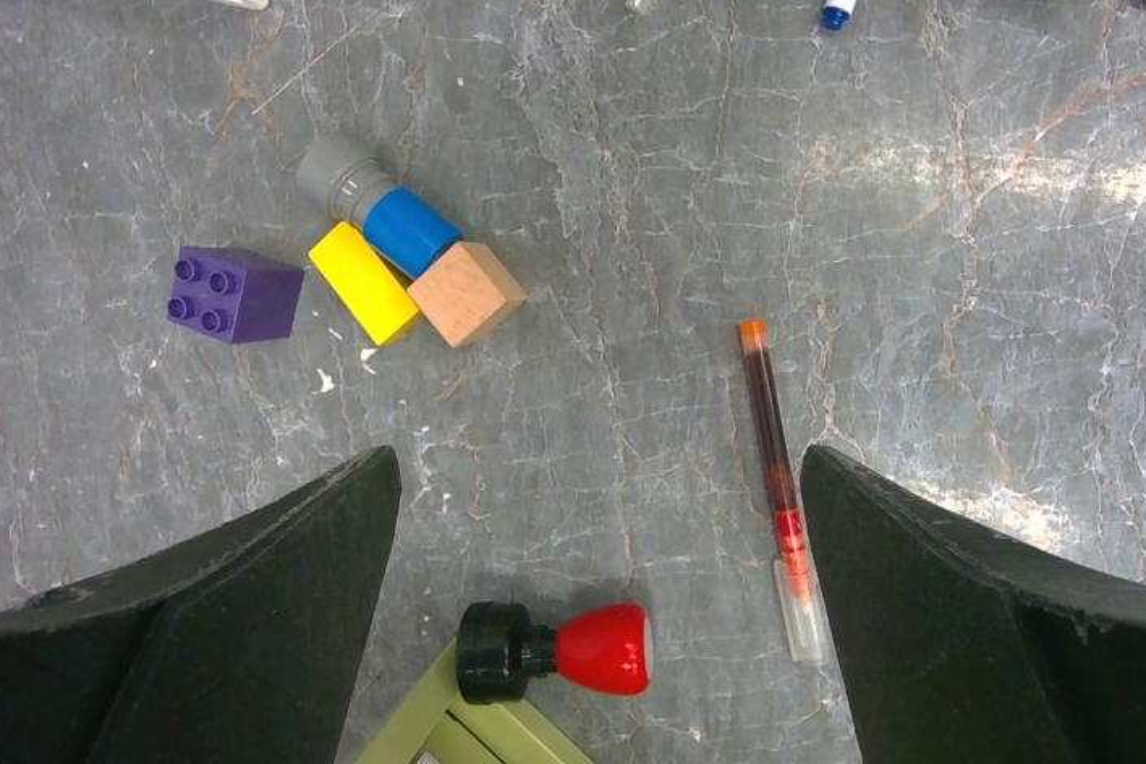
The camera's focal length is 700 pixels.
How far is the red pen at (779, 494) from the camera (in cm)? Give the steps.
Real span ≈ 14.2 cm
Edges: (744, 322), (814, 663)
Apparent span = √((814 - 744)² + (663 - 322)²) = 348 px
Distance = focal length · real span / apparent span = 700 · 14.2 / 348 = 28.6 cm
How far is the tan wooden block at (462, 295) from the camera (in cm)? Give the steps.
Real span ≈ 3.4 cm
Edges: (432, 323), (499, 263)
Apparent span = √((499 - 432)² + (323 - 263)²) = 90 px
Distance = focal length · real span / apparent span = 700 · 3.4 / 90 = 26.4 cm
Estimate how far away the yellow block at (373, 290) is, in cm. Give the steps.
Real span ≈ 5.1 cm
Edges: (327, 233), (404, 329)
Apparent span = √((404 - 327)² + (329 - 233)²) = 123 px
Distance = focal length · real span / apparent span = 700 · 5.1 / 123 = 29.0 cm
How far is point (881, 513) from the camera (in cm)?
10.6
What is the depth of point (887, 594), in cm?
10.5
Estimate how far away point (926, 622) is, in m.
0.092
